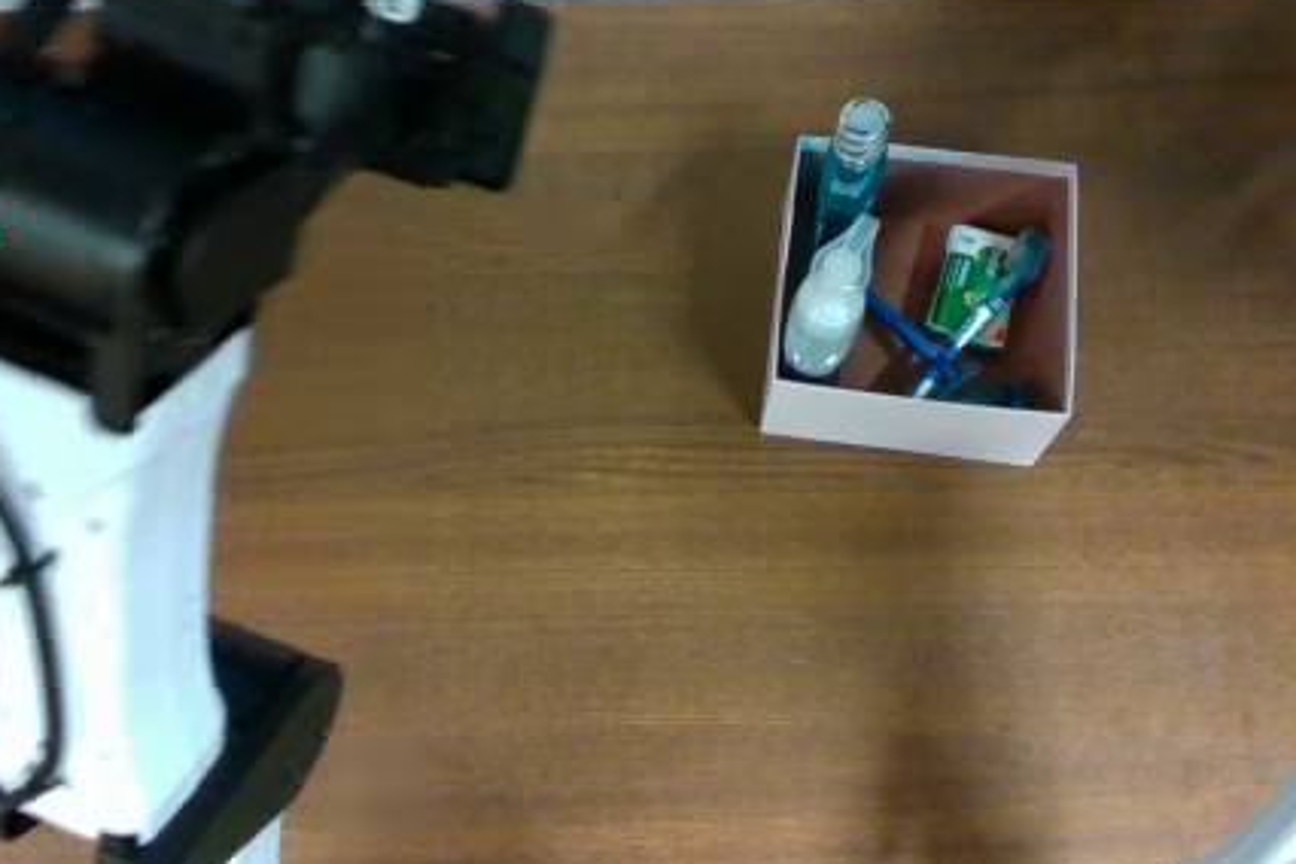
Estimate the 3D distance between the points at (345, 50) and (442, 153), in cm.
7.4
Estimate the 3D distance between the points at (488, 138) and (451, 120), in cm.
2.5
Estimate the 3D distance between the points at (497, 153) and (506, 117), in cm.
1.4
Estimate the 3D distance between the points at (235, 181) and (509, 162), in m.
0.194
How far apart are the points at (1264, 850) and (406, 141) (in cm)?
50.3
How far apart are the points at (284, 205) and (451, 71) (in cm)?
14.0
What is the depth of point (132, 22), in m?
0.361
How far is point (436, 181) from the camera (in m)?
0.498
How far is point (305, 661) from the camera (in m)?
0.520
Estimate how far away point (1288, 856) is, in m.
0.633
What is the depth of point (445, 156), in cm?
49.4
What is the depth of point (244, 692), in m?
0.506
